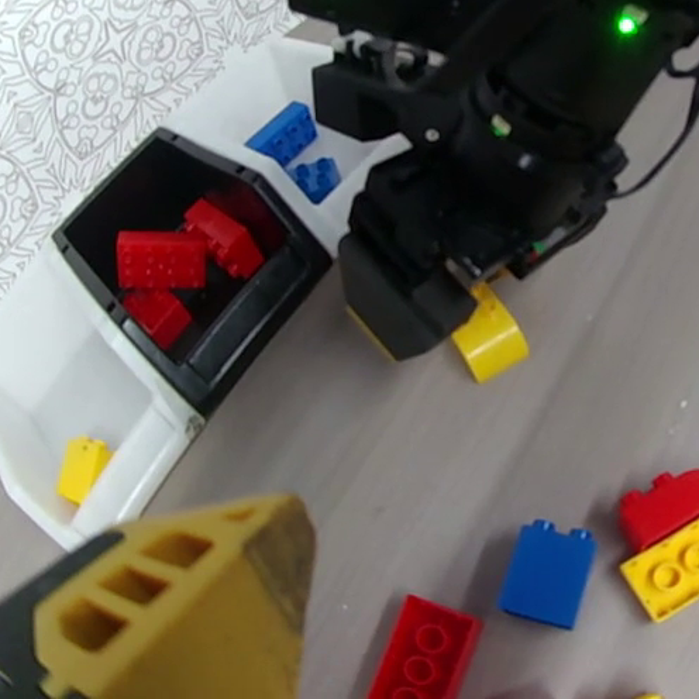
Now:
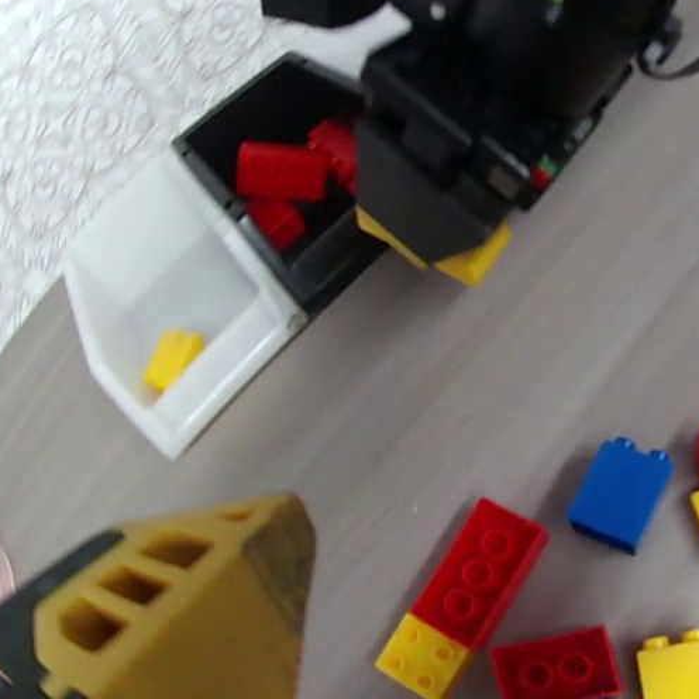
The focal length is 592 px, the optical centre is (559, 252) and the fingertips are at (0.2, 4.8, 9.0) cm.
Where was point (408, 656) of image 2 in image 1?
out of view
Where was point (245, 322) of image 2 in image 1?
[146, 427]
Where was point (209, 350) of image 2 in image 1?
[115, 459]
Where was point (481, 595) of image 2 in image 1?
[427, 690]
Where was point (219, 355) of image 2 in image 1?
[125, 465]
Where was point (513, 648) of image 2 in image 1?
out of view
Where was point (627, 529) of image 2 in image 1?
[562, 609]
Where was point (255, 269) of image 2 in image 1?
[145, 373]
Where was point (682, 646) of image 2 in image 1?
out of view
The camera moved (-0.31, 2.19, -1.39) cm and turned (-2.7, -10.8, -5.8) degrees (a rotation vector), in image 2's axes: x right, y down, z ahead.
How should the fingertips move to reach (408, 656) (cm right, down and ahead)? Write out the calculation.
Match in image 1: out of view, so can't triangulate
Depth ≈ 19.5 cm
Right of the camera ≈ -6.4 cm
Down from the camera ≈ 17.1 cm
Offset = (right, down, depth) - fingertips = (-6.4, 17.1, 19.5) - (0.2, 4.8, 9.0) = (-6.6, 12.3, 10.5) cm
Between the fingers? no
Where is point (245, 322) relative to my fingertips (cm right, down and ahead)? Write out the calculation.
Match in image 1: (146, 427)
Lens distortion: too large to triangulate
Depth ≈ 28.5 cm
Right of the camera ≈ -17.2 cm
Down from the camera ≈ 3.8 cm
Offset = (right, down, depth) - fingertips = (-17.2, 3.8, 28.5) - (0.2, 4.8, 9.0) = (-17.4, -1.0, 19.5) cm
Between the fingers? no
